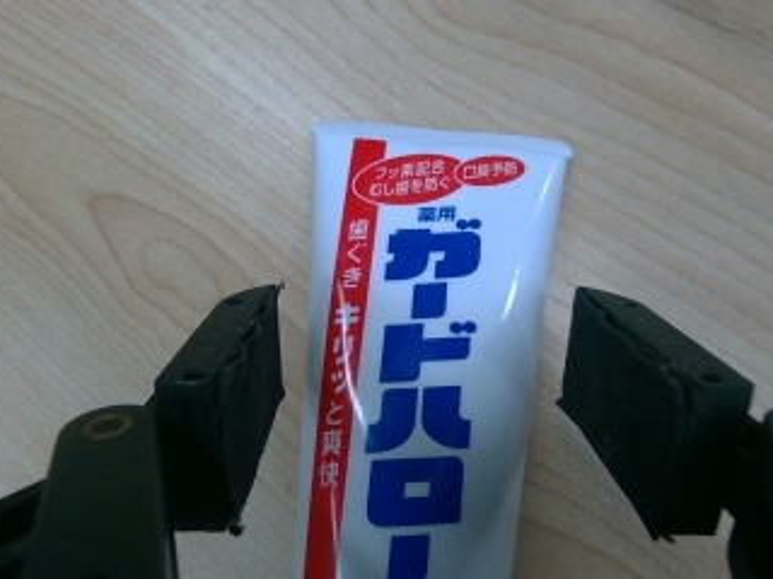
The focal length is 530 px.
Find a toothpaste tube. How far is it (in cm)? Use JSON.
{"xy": [438, 199], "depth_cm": 11.5}
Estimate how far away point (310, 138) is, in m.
0.135
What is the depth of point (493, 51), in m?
0.133
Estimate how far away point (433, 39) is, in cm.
13.5
